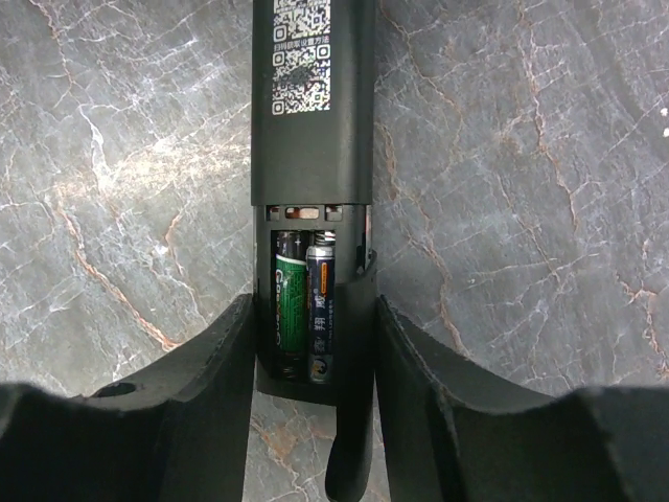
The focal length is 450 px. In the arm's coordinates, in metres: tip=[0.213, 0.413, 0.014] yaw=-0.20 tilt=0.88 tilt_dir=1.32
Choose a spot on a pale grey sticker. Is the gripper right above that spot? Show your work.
Pale grey sticker: pixel (302, 25)
Spot straight below the gripper: (315, 303)
Error right in the image ~ -0.005 m
Error up in the image ~ 0.085 m
Image right, in the arm's axes = (cos(yaw), sin(yaw)) = (cos(-0.20), sin(-0.20)) = (0.980, -0.199)
Image up, in the arm's axes = (-sin(yaw), cos(yaw)) = (0.199, 0.980)
Move = error right * image right + error up * image up = -0.005 * (0.980, -0.199) + 0.085 * (0.199, 0.980) = (0.012, 0.084) m
Goal = tip + move = (0.213, 0.413) + (0.012, 0.084) = (0.225, 0.497) m
Distance to move = sqrt(0.012**2 + 0.084**2) = 0.085 m
Lined up (within 0.02 m)? 0.085 >= 0.02, so no
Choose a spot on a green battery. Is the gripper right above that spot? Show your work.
Green battery: pixel (291, 266)
Spot straight below the gripper: (315, 303)
Error right in the image ~ -0.008 m
Error up in the image ~ 0.014 m
Image right, in the arm's axes = (cos(yaw), sin(yaw)) = (cos(-0.20), sin(-0.20)) = (0.980, -0.199)
Image up, in the arm's axes = (-sin(yaw), cos(yaw)) = (0.199, 0.980)
Move = error right * image right + error up * image up = -0.008 * (0.980, -0.199) + 0.014 * (0.199, 0.980) = (-0.005, 0.015) m
Goal = tip + move = (0.213, 0.413) + (-0.005, 0.015) = (0.208, 0.428) m
Distance to move = sqrt((-0.005)**2 + 0.015**2) = 0.016 m
Lined up (within 0.02 m)? 0.016 < 0.02, so yes
